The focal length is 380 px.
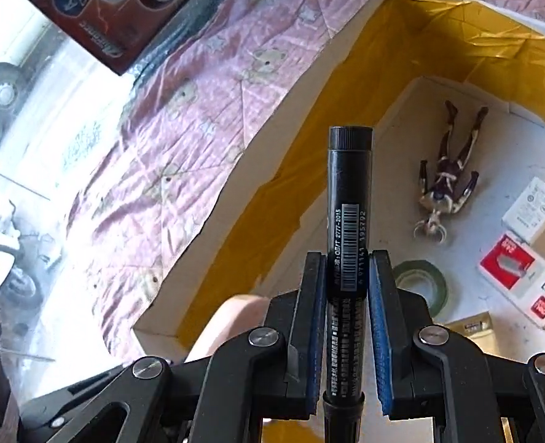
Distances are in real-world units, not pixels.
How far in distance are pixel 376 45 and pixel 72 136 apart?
58.5 centimetres

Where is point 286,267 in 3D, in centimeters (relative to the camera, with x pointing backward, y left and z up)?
(-33.3, -1.2, -4.1)

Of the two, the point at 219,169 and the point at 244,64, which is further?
the point at 244,64

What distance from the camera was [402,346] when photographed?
77 mm

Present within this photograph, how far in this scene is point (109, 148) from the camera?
545mm

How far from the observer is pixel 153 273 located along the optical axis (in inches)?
16.71

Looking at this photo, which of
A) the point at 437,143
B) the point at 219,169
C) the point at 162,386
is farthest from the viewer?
the point at 219,169

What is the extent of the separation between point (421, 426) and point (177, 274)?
206 mm

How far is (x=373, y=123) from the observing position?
305 millimetres

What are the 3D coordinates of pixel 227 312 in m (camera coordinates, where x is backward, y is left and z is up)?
(-0.166, 0.021, -0.041)

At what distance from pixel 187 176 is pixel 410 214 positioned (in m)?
0.263

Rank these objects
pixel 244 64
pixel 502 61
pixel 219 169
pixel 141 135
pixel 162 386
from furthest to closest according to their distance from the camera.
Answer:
1. pixel 141 135
2. pixel 244 64
3. pixel 219 169
4. pixel 502 61
5. pixel 162 386

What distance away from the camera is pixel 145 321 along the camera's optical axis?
0.805 feet

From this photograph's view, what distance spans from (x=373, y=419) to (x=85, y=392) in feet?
0.682

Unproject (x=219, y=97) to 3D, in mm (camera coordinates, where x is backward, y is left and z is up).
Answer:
(-456, 71, 153)

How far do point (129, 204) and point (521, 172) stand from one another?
0.449 metres

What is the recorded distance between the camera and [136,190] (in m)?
0.480

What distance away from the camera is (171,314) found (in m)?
0.263

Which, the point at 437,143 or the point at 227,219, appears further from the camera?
the point at 437,143

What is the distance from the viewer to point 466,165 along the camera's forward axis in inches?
10.75

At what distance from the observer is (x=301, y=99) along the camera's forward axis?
240mm

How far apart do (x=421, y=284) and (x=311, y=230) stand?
0.347 ft
